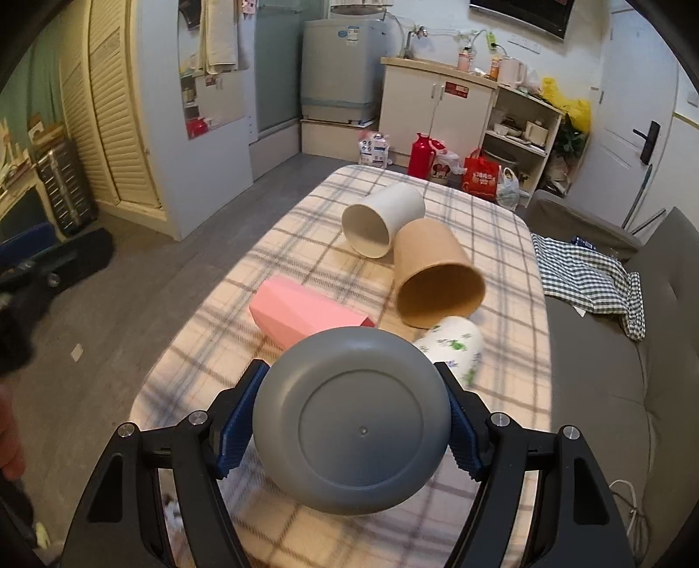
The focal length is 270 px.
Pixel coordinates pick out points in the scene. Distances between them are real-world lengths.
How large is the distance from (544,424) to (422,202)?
0.30 metres

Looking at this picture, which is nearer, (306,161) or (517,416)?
(517,416)

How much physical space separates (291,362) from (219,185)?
142.4 cm

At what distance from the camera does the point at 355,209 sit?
29.9cm

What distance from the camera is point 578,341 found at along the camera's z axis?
0.49 meters

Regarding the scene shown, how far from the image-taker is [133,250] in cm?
103.6

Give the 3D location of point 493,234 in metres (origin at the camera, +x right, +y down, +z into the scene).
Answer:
(0.236, -0.097, 0.388)

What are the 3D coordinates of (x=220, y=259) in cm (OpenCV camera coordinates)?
(-53.4, -14.2, 102.1)

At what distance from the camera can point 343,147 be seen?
1.69 metres

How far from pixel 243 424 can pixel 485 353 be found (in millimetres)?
246

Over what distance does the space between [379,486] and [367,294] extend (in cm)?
22.9

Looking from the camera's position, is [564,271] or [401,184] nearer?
[401,184]

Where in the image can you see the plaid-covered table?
(302,219)

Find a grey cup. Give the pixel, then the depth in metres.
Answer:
(352,422), 0.077 metres

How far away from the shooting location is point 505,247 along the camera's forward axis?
369 millimetres

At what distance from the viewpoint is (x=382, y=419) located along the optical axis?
0.08 meters

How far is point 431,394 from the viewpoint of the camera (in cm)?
8.3

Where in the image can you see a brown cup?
[433, 273]

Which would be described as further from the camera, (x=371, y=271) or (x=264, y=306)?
(x=371, y=271)

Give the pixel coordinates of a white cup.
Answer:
(385, 223)

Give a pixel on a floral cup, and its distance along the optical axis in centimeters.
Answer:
[455, 348], 18.5 centimeters

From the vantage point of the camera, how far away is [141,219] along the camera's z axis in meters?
1.14

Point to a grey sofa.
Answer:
(612, 372)
